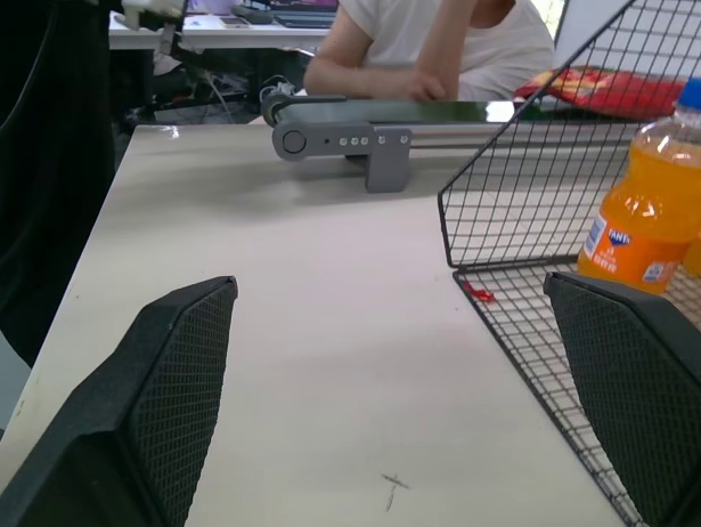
Pixel (551,443) is at a depth of 23 cm.
The distance between the lens and pixel (457,15) is 74 cm.
Comparing pixel (700,395) and pixel (504,414), the smaller distance from the camera belongs to pixel (700,395).
The distance from the camera to pixel (380,128) comes out to 45 cm.
From pixel (380,128) to pixel (617,262) it is 24 cm.
